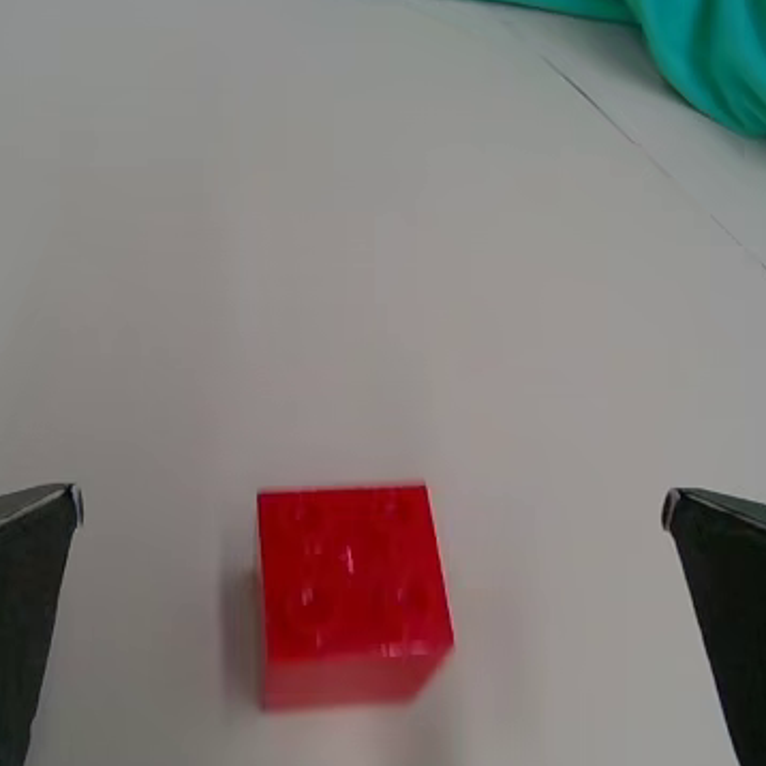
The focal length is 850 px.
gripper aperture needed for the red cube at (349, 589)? approximately 30 mm
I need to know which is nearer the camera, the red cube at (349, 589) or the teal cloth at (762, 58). the red cube
